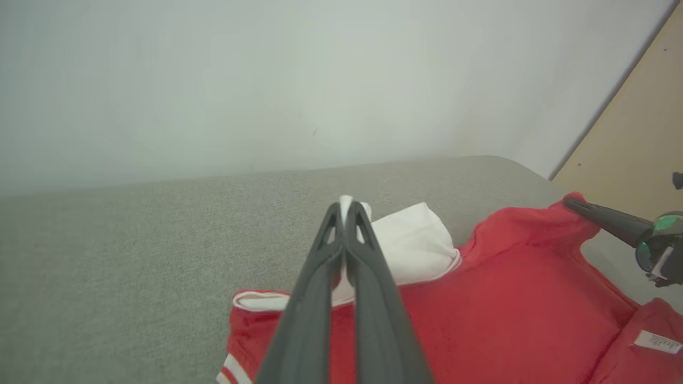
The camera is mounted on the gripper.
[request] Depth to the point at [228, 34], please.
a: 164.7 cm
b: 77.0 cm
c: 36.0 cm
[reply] c
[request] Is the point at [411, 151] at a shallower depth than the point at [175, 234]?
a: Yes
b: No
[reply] b
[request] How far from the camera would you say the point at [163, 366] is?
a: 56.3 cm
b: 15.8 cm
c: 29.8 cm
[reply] b
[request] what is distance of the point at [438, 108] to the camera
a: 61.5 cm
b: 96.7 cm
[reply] a
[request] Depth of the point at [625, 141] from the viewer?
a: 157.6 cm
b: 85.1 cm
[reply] b
